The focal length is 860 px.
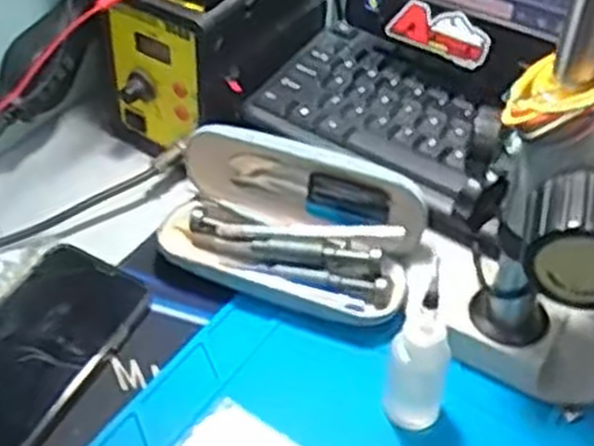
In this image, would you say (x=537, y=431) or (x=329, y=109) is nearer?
(x=537, y=431)

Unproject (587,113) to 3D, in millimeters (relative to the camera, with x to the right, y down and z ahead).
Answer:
(124, -47, 378)

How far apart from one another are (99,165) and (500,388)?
31.5 centimetres

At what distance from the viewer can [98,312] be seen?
521 mm

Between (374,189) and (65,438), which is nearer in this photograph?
(65,438)

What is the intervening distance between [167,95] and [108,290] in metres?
0.147

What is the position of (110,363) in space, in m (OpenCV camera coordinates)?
(-0.111, 0.084, 0.507)

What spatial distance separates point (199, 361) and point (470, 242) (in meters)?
0.180

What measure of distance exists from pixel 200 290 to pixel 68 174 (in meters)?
0.151

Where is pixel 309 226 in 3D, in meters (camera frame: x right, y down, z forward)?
(0.007, 0.002, 0.551)

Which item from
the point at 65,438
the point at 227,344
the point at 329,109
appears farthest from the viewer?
the point at 329,109

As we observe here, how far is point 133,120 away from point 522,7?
11.12 inches

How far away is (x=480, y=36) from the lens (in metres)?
0.548

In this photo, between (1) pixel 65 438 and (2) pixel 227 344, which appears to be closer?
(1) pixel 65 438

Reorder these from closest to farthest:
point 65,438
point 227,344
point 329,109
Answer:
point 65,438 → point 227,344 → point 329,109

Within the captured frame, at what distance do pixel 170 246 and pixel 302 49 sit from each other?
0.189 metres

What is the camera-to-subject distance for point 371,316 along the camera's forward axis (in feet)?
1.728

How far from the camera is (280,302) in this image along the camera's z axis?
1.762ft

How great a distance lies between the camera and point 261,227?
55.3cm

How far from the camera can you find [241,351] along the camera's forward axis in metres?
0.524

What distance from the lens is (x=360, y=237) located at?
0.542 metres

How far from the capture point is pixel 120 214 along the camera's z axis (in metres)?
0.599

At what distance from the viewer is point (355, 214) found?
0.565 metres
